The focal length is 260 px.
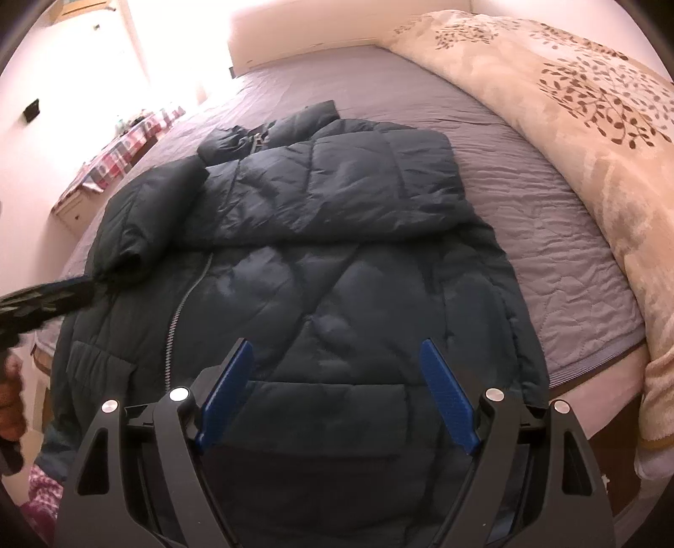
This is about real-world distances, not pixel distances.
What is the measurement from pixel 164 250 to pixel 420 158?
28.2cm

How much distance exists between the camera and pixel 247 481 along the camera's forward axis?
120mm

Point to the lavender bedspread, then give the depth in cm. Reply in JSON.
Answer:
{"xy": [548, 219], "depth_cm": 23.4}

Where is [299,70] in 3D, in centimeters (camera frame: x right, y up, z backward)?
(-17.0, 95.3, -91.2)

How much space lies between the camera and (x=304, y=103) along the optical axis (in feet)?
1.757

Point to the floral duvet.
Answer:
(590, 127)

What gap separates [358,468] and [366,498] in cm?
2.3

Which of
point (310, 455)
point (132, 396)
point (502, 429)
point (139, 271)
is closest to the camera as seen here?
point (502, 429)

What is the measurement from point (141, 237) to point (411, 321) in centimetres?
26.8

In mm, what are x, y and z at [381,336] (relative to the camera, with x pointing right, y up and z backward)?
(28, -37, -157)

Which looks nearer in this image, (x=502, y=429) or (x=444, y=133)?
(x=502, y=429)

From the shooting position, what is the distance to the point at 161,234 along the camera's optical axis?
0.224 m

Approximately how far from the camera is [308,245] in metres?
0.212

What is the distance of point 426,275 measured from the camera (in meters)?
0.181

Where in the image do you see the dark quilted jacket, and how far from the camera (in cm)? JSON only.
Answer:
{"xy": [337, 261], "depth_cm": 19.6}

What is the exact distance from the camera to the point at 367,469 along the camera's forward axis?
118 millimetres

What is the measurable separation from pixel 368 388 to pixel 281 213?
0.162m

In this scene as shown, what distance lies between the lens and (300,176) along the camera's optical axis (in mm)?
245

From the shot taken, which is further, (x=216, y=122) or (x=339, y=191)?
(x=216, y=122)

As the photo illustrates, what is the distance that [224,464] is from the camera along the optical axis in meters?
0.126
